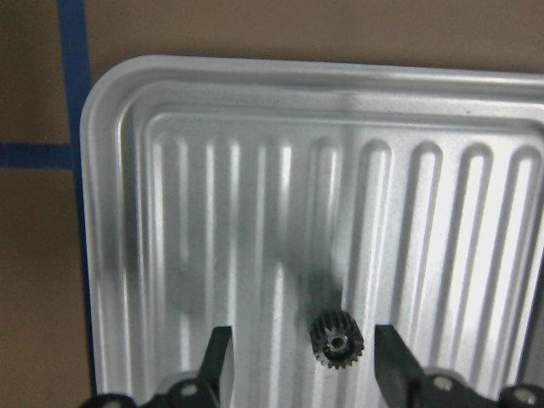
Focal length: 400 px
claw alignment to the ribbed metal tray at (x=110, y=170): 7.5 cm left, 7.1 cm up
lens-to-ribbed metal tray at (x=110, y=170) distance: 15.5 cm
